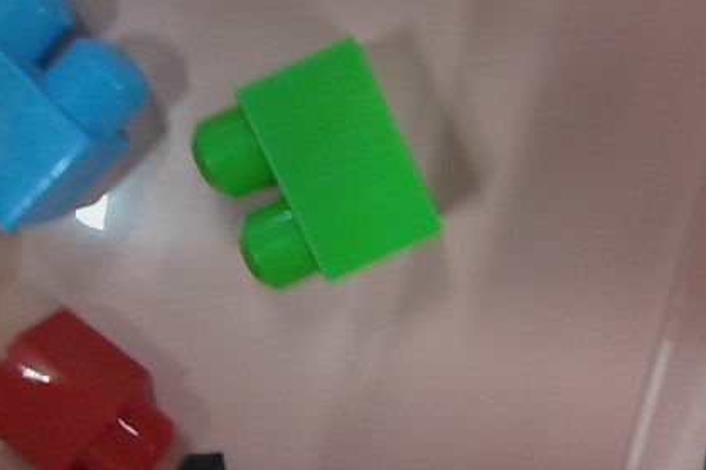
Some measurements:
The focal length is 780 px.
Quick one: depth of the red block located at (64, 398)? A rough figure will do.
24 cm.
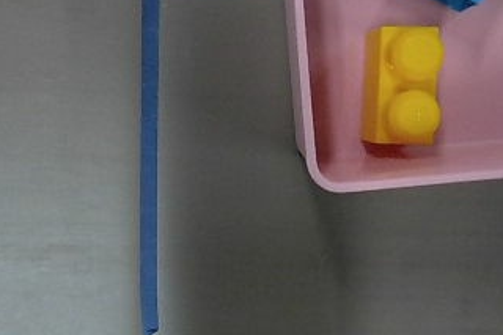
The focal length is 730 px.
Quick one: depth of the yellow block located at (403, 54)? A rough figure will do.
37 cm.
